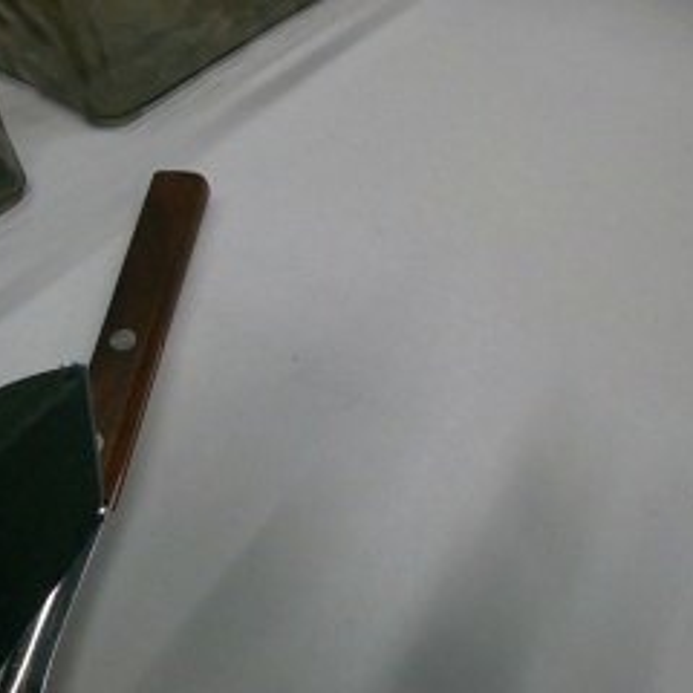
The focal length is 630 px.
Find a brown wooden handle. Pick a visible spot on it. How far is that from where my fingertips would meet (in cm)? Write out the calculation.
Where the fingertips would meet: at (399, 388), depth ≈ 11.4 cm
Brown wooden handle: at (131, 333), depth ≈ 14.7 cm
Ahead = object depth − fingertip depth = 14.7 − 11.4 = 3.3 cm
Right of the fingertips ≈ -6.0 cm
Down from the fingertips ≈ -1.1 cm
Straight-line distance = √(ahead² + right² + down²) = √(3.3² + (-6.0)² + (-1.1)²) = 6.9 cm
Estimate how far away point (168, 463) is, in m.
0.140
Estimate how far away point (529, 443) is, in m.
0.150
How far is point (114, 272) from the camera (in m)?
0.170
